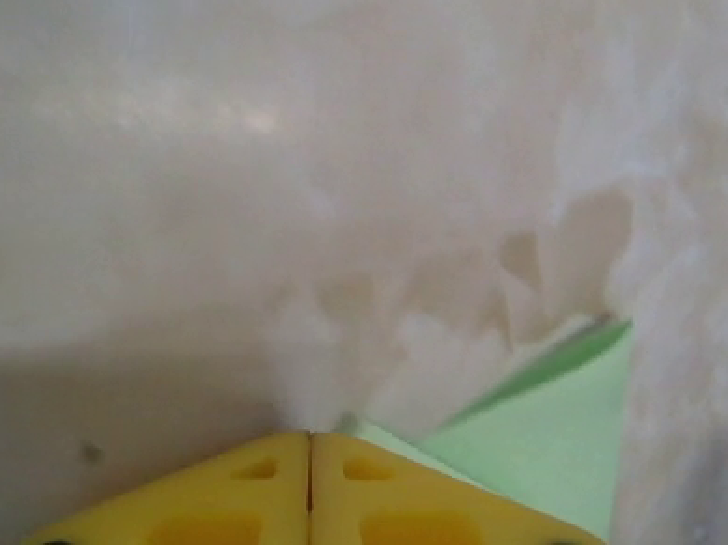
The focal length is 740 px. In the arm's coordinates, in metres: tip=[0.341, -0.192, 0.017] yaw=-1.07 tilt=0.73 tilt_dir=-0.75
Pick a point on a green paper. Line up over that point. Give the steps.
Green paper: pixel (538, 441)
Where the gripper would land: (295, 457)
Gap right in the picture ≈ 0.057 m
Gap up in the picture ≈ -0.020 m, after correcting for the viewing angle (in raw pixels, the point is above the landing spot)
Picture right, in the arm's axes = (cos(yaw), sin(yaw)) = (cos(-1.07), sin(-1.07)) = (0.480, -0.877)
Picture up, in the arm's axes = (-sin(yaw), cos(yaw)) = (0.877, 0.480)
Move = gap right × picture right + gap up × picture up = 0.057 × (0.480, -0.877) + (-0.020) × (0.877, 0.480) = (0.010, -0.060) m
Target = tip + move = (0.341, -0.192) + (0.010, -0.060) = (0.351, -0.252) m
Length of the move = √(0.010² + (-0.060)²) = 0.061 m
Lined up before the move (within 0.02 m)? 0.061 ≥ 0.02, so no
